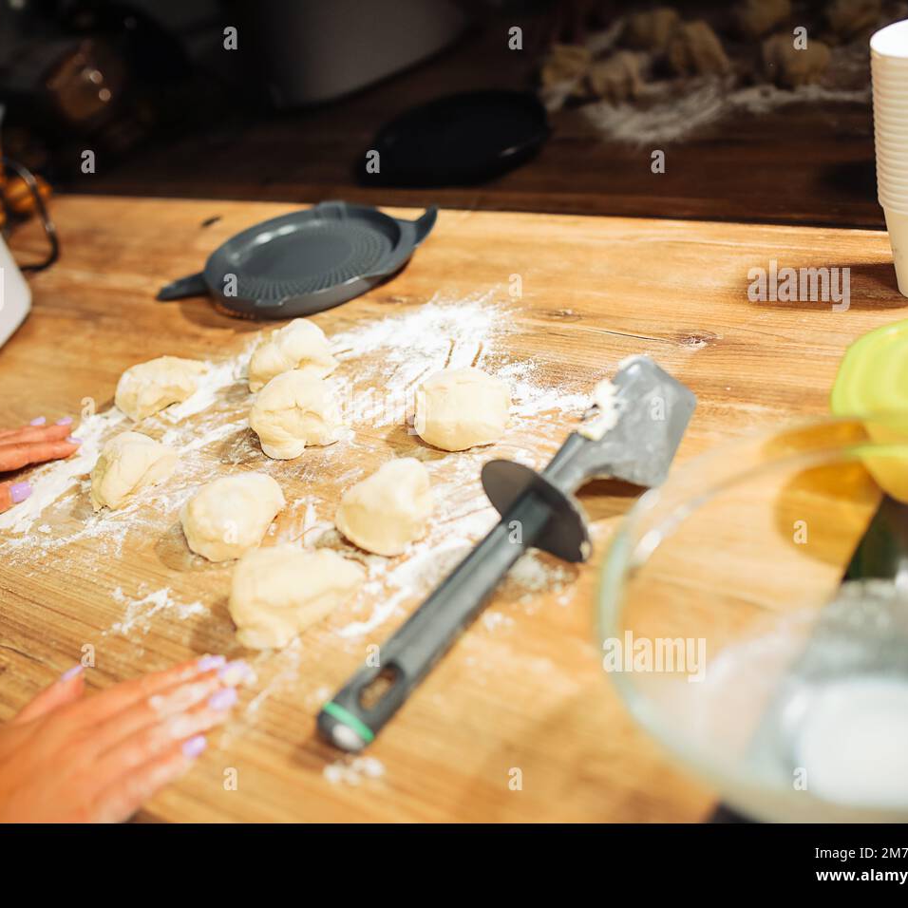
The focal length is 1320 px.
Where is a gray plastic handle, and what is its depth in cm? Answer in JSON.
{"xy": [431, 630], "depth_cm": 70.4}
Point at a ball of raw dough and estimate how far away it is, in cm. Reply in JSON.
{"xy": [288, 592], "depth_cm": 76.0}
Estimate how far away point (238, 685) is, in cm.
74.9
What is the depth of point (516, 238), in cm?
108.5
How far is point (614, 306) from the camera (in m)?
0.961
